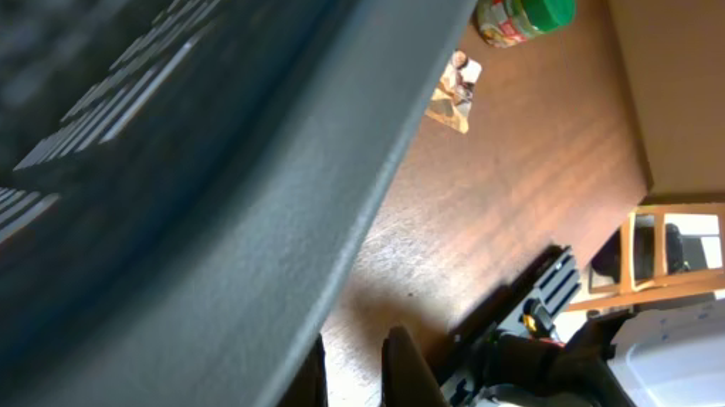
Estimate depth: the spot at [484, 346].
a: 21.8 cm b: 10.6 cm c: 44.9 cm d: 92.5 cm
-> c
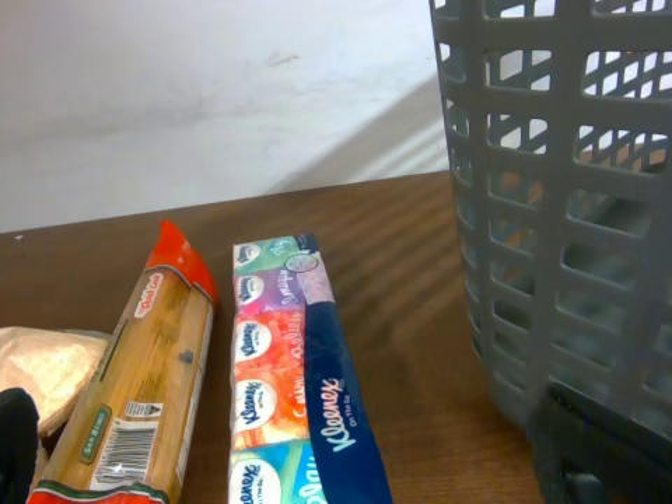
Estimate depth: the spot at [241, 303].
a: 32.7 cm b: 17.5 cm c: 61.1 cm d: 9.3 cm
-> a
